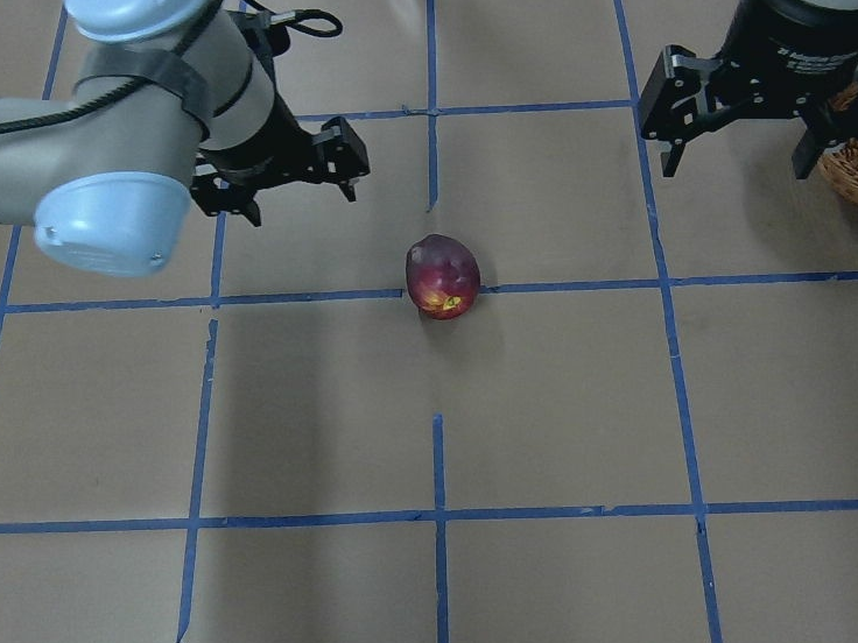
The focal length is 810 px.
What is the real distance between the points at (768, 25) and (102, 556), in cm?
72.0
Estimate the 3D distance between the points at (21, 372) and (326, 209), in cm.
37.3
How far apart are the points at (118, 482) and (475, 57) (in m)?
0.64
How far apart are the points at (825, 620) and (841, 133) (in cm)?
45.0
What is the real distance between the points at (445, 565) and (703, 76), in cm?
49.4
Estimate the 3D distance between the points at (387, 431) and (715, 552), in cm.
33.0
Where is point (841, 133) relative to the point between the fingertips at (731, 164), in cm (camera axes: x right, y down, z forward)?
5.4, -1.3, -4.7
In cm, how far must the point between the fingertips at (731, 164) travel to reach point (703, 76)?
10.3
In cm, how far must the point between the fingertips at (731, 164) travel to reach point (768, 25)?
16.0
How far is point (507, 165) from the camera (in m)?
0.94
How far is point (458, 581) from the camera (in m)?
0.76
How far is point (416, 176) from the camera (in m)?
0.95
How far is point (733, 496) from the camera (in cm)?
77.7
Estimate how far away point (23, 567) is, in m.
0.79
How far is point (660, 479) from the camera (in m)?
0.79
